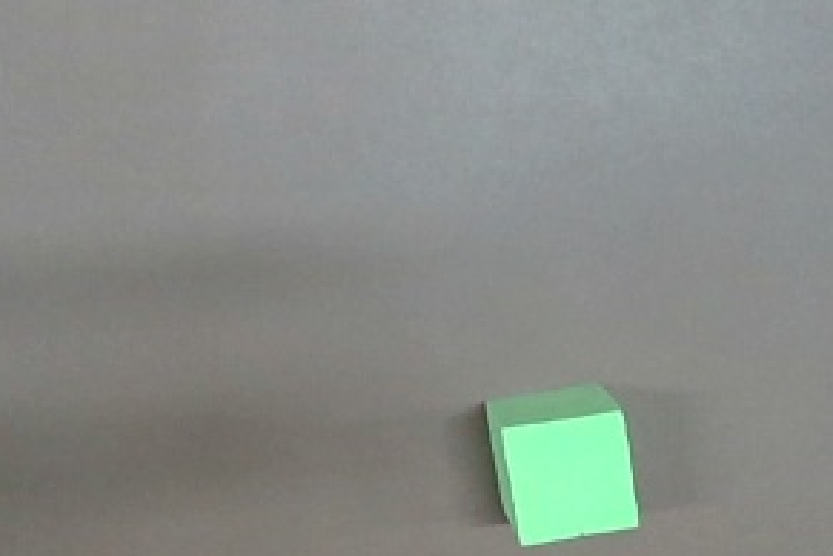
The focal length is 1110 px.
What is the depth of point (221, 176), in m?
0.57
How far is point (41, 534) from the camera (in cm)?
59.5
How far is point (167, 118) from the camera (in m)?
0.57
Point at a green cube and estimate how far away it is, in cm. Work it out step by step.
Position in the image: (559, 439)
Endpoints: (551, 393), (576, 534)
Size in pixels = sqrt((576 - 551)^2 + (534 - 393)^2) = 143 px
Physical size: about 7.0 cm
Depth = focal length * physical size / size in pixels = 1110 * 7.0 / 143 = 54.3 cm
